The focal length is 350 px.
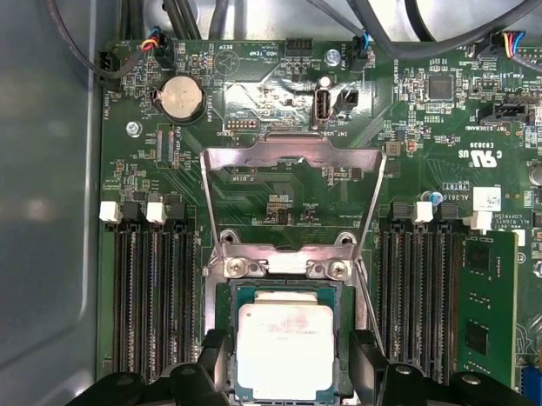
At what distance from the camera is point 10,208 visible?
0.112 m

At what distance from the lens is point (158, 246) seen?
16.0cm

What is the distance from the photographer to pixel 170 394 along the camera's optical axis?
99 millimetres

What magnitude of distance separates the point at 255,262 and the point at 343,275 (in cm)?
4.0

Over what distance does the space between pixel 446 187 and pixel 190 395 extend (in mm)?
140

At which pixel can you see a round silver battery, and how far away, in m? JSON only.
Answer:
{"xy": [180, 96], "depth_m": 0.160}

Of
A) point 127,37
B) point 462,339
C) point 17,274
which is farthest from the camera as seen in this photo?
point 127,37

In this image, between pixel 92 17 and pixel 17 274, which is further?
pixel 92 17

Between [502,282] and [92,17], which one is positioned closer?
[502,282]

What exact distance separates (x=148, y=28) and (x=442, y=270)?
0.629 ft

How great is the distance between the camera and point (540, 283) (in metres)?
0.160

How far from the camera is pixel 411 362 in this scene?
0.513ft

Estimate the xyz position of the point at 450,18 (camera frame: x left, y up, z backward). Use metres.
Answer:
(-0.092, 0.095, -0.179)

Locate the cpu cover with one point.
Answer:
(292, 154)

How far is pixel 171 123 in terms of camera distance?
16.6 cm

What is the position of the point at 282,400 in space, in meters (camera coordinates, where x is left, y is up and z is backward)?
(-0.005, -0.090, -0.154)

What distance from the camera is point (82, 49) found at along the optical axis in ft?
0.498

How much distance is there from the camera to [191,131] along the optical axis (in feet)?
0.542

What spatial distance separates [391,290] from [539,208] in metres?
0.080
